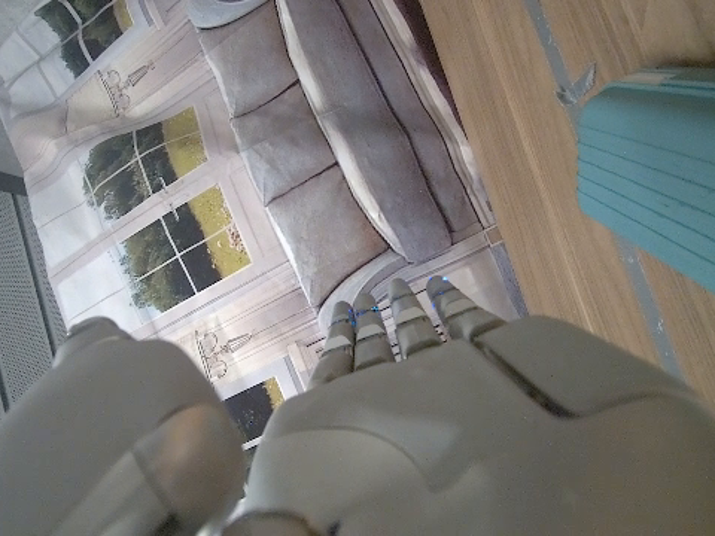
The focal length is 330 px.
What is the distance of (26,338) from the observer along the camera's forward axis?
111.6cm

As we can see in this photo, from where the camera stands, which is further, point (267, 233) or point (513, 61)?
point (267, 233)

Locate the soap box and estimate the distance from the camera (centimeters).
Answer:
(697, 170), 15.8 centimeters

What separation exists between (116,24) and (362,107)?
549 mm

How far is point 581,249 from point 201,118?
26.02 inches

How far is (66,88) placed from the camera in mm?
683

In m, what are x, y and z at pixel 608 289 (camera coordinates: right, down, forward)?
(0.230, 0.019, 0.339)

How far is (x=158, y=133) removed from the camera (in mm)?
633

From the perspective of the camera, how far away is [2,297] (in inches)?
42.68

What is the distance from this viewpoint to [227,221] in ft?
1.964

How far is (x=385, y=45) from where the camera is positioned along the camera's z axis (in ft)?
2.027

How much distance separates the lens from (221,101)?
2.144 ft

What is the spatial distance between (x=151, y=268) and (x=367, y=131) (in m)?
0.478

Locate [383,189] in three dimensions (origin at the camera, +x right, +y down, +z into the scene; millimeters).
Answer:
(41, -122, 577)

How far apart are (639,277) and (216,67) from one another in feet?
2.391

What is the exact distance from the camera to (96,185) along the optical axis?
627 millimetres

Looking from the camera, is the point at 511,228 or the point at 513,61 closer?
the point at 513,61

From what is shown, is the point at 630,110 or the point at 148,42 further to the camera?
the point at 148,42
